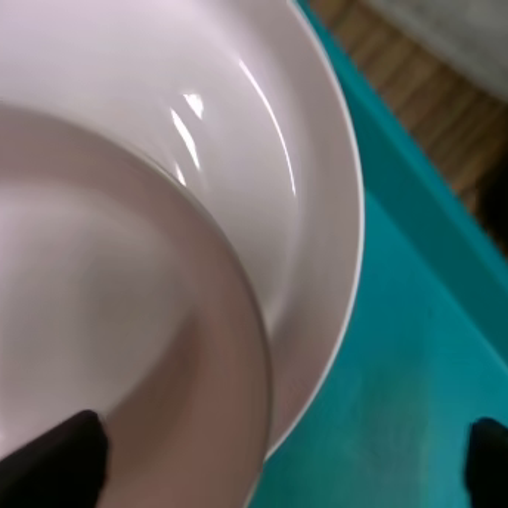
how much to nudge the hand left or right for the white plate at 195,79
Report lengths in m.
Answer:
0.025 meters left
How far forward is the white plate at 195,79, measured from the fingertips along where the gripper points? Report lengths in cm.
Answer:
7.4 centimeters
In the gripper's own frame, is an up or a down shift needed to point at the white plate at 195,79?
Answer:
up
